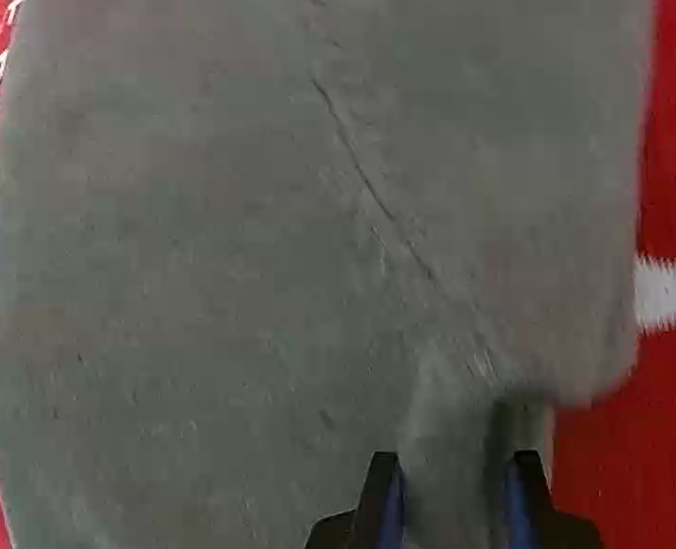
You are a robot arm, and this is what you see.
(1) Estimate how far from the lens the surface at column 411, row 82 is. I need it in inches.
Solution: Estimated at 5.5 inches.
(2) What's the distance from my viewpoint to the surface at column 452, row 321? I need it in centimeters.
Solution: Its depth is about 12.6 centimeters.
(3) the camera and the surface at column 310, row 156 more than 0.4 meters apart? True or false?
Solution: false
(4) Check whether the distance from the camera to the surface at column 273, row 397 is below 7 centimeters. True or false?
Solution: false
